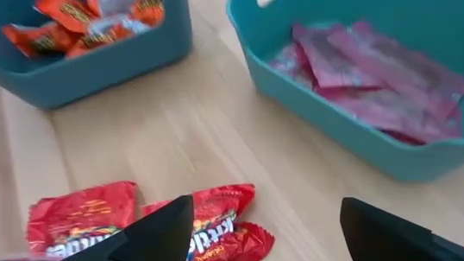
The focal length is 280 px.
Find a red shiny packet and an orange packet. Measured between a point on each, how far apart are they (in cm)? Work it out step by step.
Red shiny packet: at (78, 219), depth ≈ 21.1 cm
Orange packet: at (48, 39), depth ≈ 29.7 cm
Offset in the image plane ≈ 19.4 cm
Depth offset = 29.7 - 21.1 = 8.6 cm
Distance = √(offset in the image plane² + depth offset²) = √(19.4² + 8.6²) = 21.2 cm
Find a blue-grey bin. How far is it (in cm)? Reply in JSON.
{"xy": [50, 81], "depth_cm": 24.6}
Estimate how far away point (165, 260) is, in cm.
7.6
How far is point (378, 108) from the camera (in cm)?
20.9
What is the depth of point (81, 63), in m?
0.244
